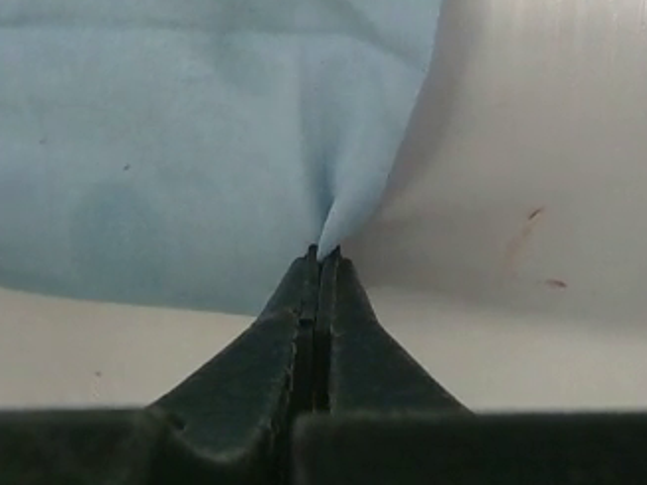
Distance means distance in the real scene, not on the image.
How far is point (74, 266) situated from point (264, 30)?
0.235 ft

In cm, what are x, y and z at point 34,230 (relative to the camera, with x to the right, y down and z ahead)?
(-6.1, -0.3, 16.7)

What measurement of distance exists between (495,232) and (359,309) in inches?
1.55

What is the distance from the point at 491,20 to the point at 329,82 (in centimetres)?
3.0

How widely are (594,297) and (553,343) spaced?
1.4 centimetres

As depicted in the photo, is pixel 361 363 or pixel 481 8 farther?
pixel 481 8

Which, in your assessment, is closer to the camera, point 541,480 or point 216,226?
point 541,480

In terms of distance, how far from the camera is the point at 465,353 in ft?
0.53

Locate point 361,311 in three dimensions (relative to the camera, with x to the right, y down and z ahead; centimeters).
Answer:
(0.6, 1.0, 11.7)

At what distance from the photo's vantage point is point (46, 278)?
17.7 cm

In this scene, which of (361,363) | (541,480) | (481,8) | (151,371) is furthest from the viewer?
(151,371)

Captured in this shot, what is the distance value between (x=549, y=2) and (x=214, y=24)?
57 millimetres

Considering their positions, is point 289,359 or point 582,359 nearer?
point 289,359

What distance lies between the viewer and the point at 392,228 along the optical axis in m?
0.15

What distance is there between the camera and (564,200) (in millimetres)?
137

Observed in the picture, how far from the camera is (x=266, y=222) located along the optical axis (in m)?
0.15

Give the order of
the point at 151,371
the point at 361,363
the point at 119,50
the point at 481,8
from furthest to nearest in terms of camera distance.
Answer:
the point at 151,371
the point at 119,50
the point at 481,8
the point at 361,363

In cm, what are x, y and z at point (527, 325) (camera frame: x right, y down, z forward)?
(4.0, 1.6, 15.4)

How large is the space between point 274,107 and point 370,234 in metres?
0.03

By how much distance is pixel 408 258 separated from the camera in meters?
0.15

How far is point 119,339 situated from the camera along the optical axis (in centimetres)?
18.5

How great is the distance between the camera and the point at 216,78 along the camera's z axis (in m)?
0.14

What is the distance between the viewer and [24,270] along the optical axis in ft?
0.58
